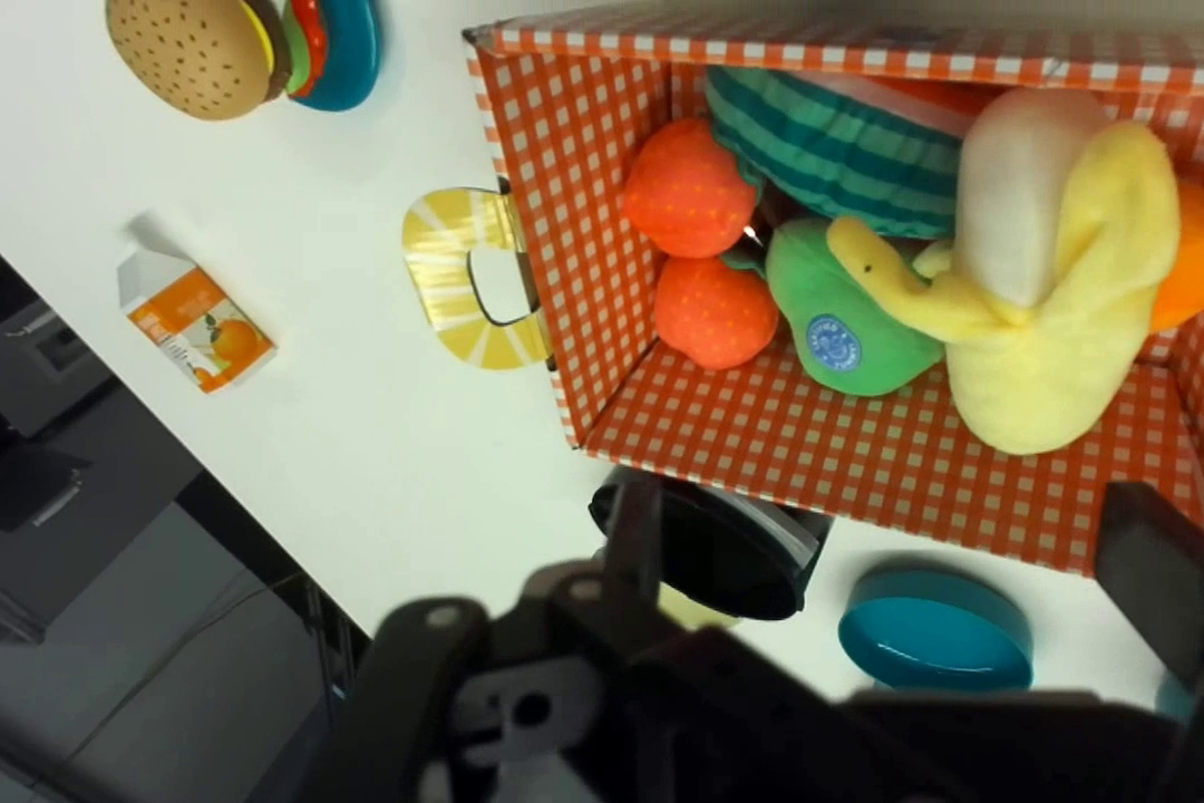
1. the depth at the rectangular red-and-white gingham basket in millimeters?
Approximately 308 mm.
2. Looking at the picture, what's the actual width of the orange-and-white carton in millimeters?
Around 54 mm across.
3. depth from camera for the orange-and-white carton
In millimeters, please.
Roughly 538 mm.
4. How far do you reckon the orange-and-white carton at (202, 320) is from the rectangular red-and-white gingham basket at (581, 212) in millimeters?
Somewhere around 368 mm.
